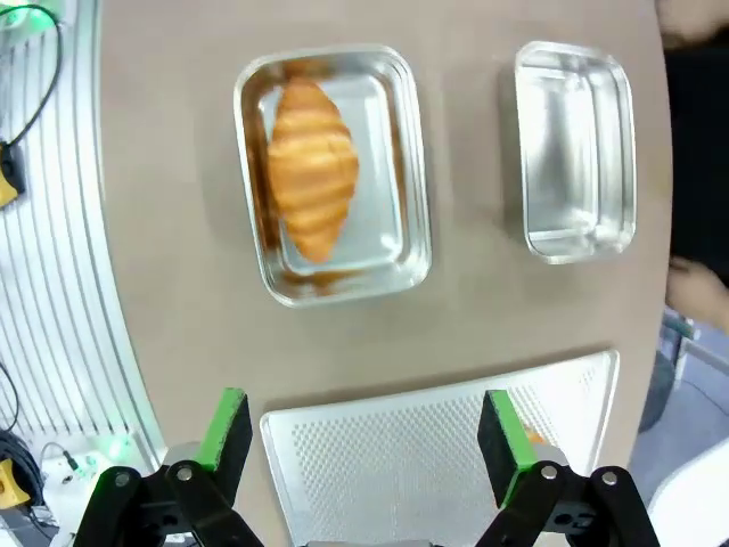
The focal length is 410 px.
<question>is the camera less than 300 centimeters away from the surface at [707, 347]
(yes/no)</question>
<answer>yes</answer>
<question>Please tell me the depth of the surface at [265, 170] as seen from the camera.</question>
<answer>30.8 centimeters</answer>
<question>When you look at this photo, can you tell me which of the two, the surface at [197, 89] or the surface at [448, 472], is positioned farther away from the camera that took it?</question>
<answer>the surface at [448, 472]</answer>
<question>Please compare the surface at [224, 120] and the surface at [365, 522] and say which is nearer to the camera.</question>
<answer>the surface at [224, 120]</answer>
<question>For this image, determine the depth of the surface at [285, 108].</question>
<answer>28.8 centimeters</answer>
